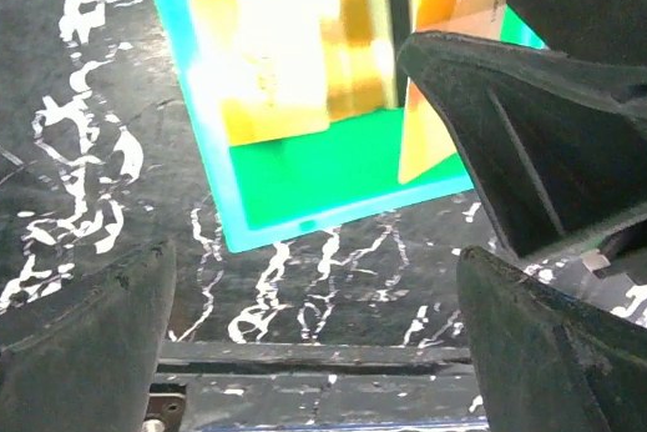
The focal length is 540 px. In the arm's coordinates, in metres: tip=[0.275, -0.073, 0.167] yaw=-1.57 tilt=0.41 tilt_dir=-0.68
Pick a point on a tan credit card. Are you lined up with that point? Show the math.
Tan credit card: pixel (461, 5)
Going straight down, the gripper lands at: (241, 78)
Gap right in the picture ≈ 0.070 m
Gap up in the picture ≈ 0.048 m
Picture right, in the arm's axes = (cos(yaw), sin(yaw)) = (cos(-1.57), sin(-1.57)) = (0.001, -1.000)
Picture up, in the arm's axes = (-sin(yaw), cos(yaw)) = (1.000, 0.001)
Move = gap right × picture right + gap up × picture up = 0.070 × (0.001, -1.000) + 0.048 × (1.000, 0.001) = (0.048, -0.070) m
Goal = tip + move = (0.275, -0.073) + (0.048, -0.070) = (0.323, -0.143) m
Distance to move = √(0.048² + (-0.070)²) = 0.085 m
Lined up (within 0.02 m)? 0.085 ≥ 0.02, so no
